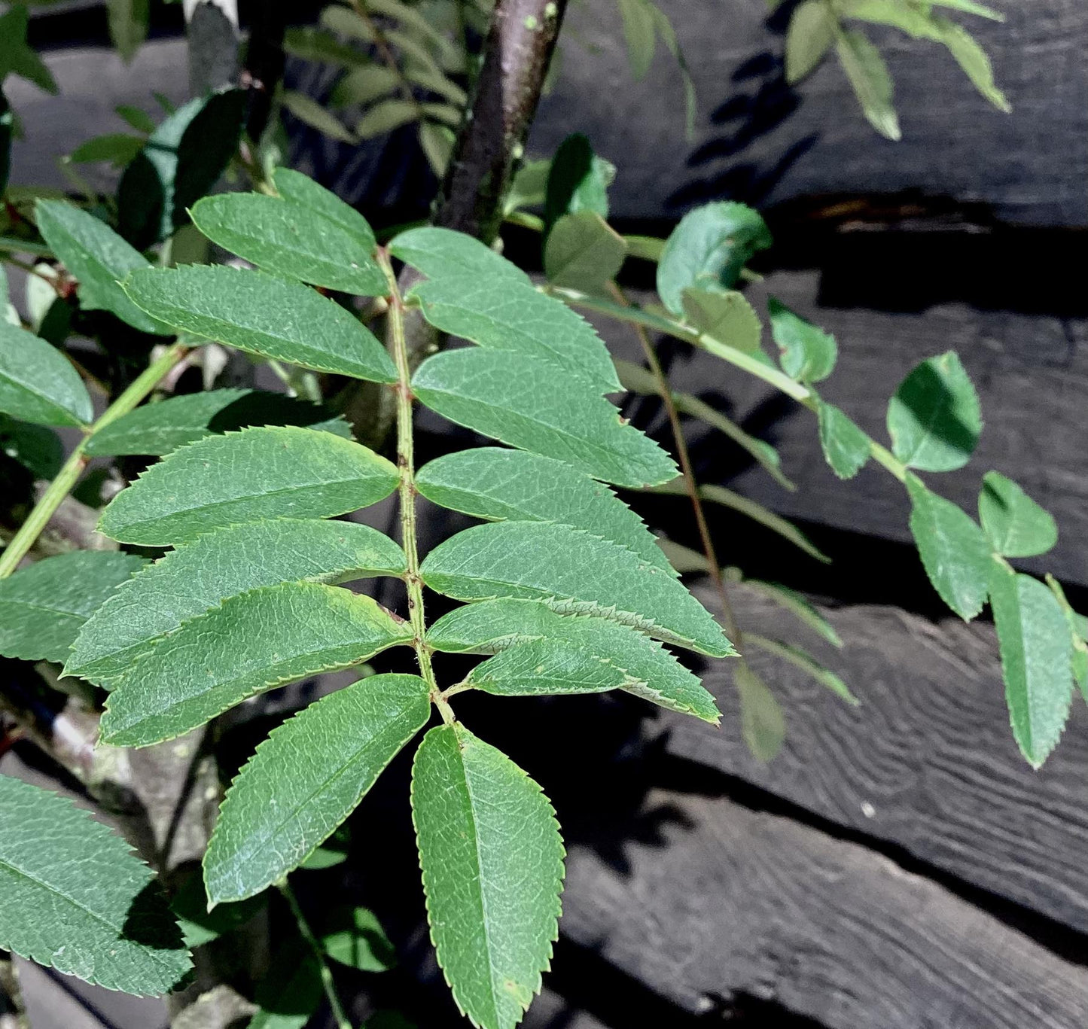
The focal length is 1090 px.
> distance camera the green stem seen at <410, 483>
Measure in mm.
approximately 144 mm
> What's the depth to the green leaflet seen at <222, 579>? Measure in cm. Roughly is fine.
approximately 12 cm
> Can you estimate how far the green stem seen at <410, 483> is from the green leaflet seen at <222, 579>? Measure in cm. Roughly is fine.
approximately 3 cm
